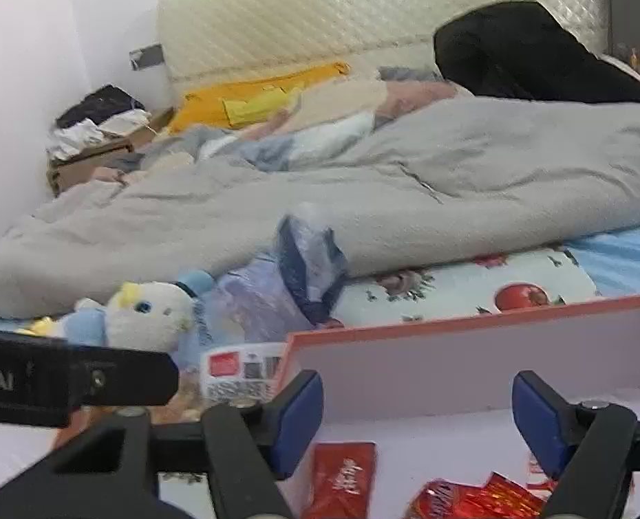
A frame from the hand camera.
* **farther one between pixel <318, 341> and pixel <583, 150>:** Pixel <583, 150>
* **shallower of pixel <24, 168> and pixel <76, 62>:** Pixel <24, 168>
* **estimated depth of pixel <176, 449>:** 8.6 centimetres
